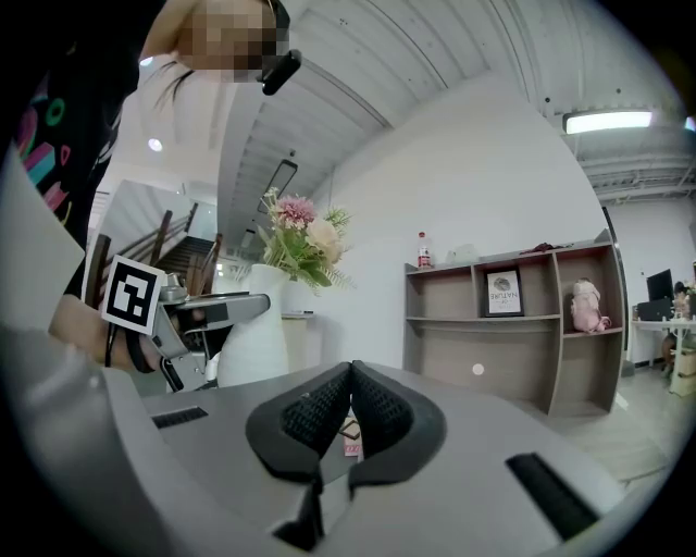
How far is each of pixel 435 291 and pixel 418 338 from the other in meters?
0.126

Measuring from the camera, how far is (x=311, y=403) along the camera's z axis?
0.212 ft

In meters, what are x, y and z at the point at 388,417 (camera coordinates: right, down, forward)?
(0.019, 0.068, 0.065)

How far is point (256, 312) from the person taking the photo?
0.184 metres

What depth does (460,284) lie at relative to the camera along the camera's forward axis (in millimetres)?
328

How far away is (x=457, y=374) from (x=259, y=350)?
0.375 m

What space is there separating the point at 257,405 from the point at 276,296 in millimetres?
173

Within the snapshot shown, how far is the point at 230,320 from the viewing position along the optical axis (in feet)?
0.520

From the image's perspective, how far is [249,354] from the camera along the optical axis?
17.5cm

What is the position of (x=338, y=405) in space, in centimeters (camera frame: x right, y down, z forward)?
(-0.7, 7.8, 8.6)

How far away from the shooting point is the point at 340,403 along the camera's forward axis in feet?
0.291

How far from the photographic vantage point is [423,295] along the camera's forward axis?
399mm

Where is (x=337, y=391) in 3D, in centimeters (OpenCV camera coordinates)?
(-0.7, 6.7, 8.6)

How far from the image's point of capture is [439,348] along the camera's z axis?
0.332 meters

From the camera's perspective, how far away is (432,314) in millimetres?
368

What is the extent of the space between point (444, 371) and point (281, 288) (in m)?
0.372
